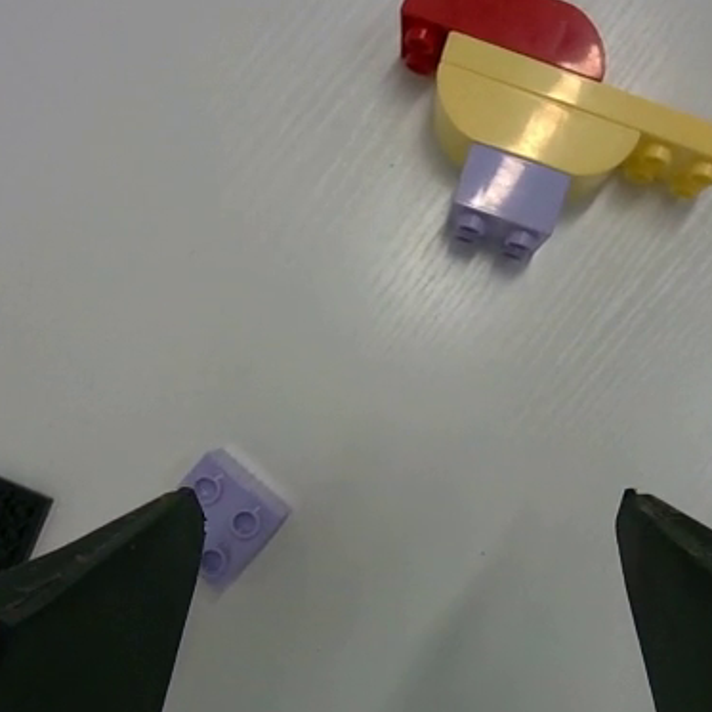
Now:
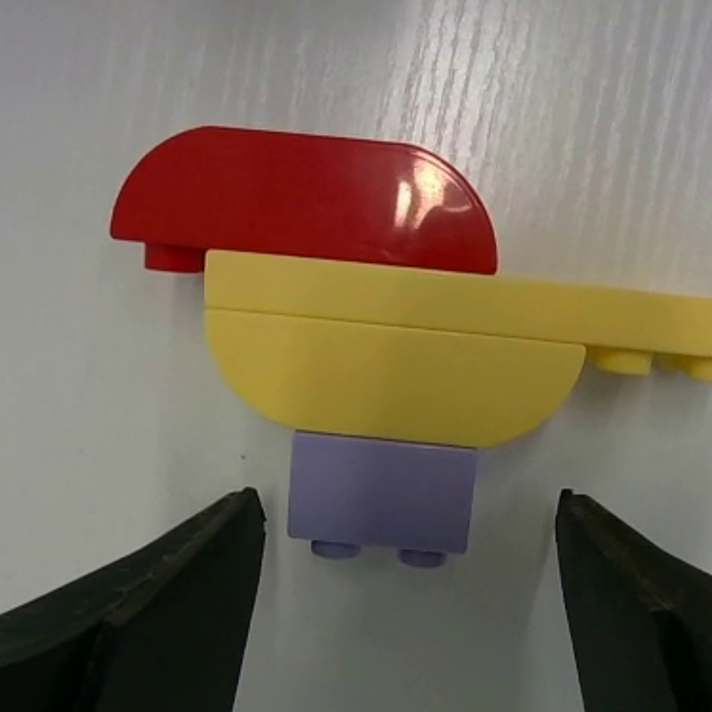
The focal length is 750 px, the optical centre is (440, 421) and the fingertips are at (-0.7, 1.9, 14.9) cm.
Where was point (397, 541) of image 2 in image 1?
[513, 218]
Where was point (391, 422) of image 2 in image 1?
[528, 148]
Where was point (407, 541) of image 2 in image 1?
[518, 219]
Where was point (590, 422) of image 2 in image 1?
[617, 210]
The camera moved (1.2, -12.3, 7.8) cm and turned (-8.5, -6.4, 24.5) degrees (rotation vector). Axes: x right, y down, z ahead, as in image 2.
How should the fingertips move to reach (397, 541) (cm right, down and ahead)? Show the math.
Match in image 1: (513, 218)
Lens distortion: small
Without the rotation = (513, 218) rotated by (8.5, 6.4, -24.5) degrees = (481, 61)
Disparity in y = 61 - 541 = -480 px
Pixels from centre = 61 - 421 = -360 px
Depth = (focal length · move down - pixels from centre · move ahead) / disparity = (750 · (-12.3) - (-360) · 7.8) / (-480) = (-9225 - (-2808)) / (-480) = -6417 / (-480) = 13.4 cm
Right of the camera = (x - centre x) · depth / focal length = (397 - 440) · 13.4 / 750 = -0.8 cm
Down from the camera = (y - centre y) · depth / focal length = (541 - 421) · 13.4 / 750 = 2.1 cm
From the fingertips = (right, down, depth) - fingertips = (-0.8, 2.1, 13.4) - (-0.7, 1.9, 14.9) = (-0.1, 0.2, -1.5) cm
Between the fingers? yes
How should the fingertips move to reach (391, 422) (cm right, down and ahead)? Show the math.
Match in image 1: (528, 148)
Lens distortion: small
Without the rotation = (528, 148) rotated by (8.5, 6.4, -24.5) degrees = (464, -19)
Disparity in y = -19 - 422 = -441 px
Pixels from centre = -19 - 421 = -440 px
Depth = (focal length · move down - pixels from centre · move ahead) / disparity = (750 · (-12.3) - (-440) · 7.8) / (-441) = (-9225 - (-3432)) / (-441) = -5793 / (-441) = 13.1 cm
Right of the camera = (x - centre x) · depth / focal length = (391 - 440) · 13.1 / 750 = -0.9 cm
Down from the camera = (y - centre y) · depth / focal length = (422 - 421) · 13.1 / 750 = 0.0 cm
From the fingertips = (right, down, depth) - fingertips = (-0.9, 0.0, 13.1) - (-0.7, 1.9, 14.9) = (-0.2, -1.9, -1.8) cm
Between the fingers? no
